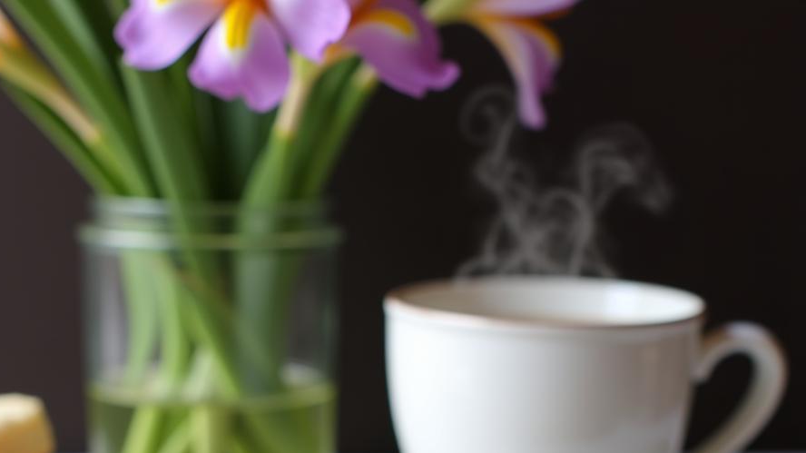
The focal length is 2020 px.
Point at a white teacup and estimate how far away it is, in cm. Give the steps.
Position in the image: (556, 410)
Edge pixels: (397, 435), (784, 379)
Span in the image = √((784 - 397)² + (435 - 379)²) = 391 px
Actual span ≈ 10.3 cm
Depth = focal length × actual span / span in the image = 2020 × 10.3 / 391 = 53.2 cm
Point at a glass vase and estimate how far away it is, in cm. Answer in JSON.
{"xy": [211, 346], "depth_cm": 58.6}
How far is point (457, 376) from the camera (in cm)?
52.5
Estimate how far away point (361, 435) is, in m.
0.754
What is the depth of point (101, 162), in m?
0.596
